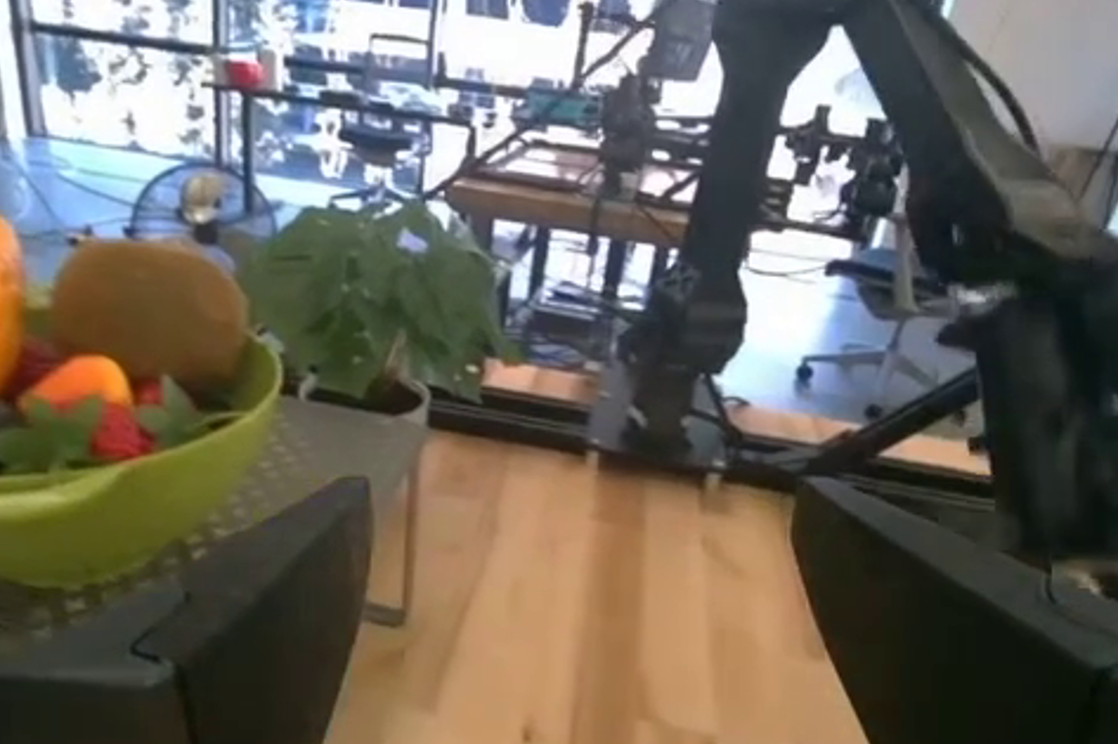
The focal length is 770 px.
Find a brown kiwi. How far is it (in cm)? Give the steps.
Location: (147, 301)
Opposite edges: (137, 379), (162, 244)
Apparent span = sqrt((162 - 137)^2 + (379 - 244)^2) = 137 px
Actual span: about 5.4 cm
Distance = focal length * actual span / apparent span = 770 * 5.4 / 137 = 30.4 cm
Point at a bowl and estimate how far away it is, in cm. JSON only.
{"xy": [62, 527], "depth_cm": 22.3}
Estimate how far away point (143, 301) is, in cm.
28.6
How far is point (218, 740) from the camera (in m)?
0.06
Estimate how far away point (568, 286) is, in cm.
311.4
